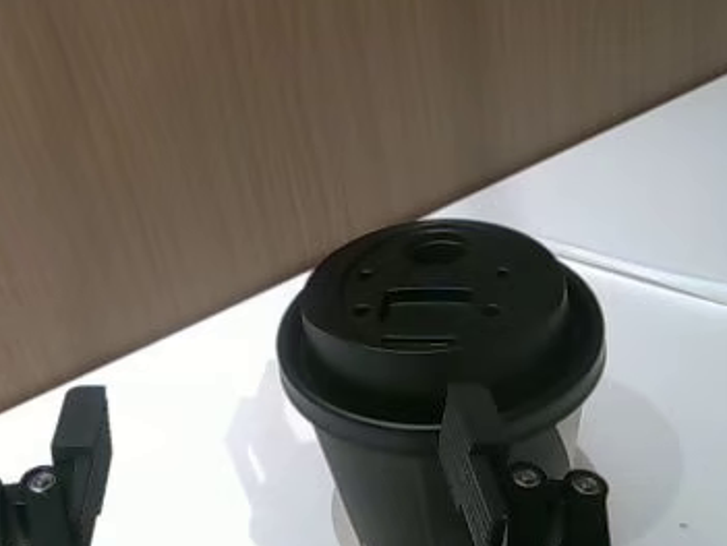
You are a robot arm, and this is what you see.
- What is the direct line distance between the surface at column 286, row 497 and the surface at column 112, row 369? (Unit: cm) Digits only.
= 12.8
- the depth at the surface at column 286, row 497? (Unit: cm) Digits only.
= 30.6
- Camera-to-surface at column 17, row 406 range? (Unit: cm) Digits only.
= 36.8
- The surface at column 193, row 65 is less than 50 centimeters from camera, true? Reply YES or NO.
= YES
